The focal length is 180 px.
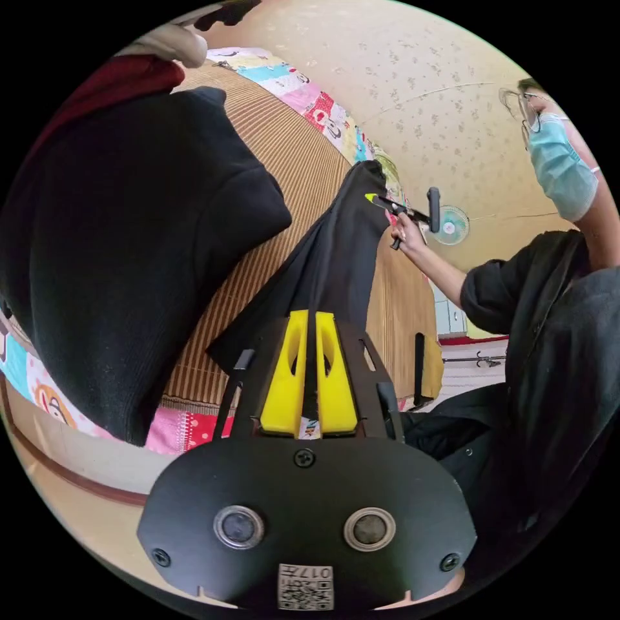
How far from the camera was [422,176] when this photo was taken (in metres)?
1.013

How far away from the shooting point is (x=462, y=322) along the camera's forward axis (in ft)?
5.700

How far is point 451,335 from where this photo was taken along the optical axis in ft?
6.098

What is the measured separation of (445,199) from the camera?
112.0 cm

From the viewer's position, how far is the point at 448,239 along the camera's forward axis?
1182 mm

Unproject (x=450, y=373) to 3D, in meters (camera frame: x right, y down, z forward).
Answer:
(1.871, 0.779, 1.965)

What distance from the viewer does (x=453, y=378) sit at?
75.64 inches

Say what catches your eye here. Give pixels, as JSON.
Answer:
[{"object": "separate dark knit garment", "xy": [129, 246]}]

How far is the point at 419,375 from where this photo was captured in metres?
0.744

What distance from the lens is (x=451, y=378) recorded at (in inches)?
76.20
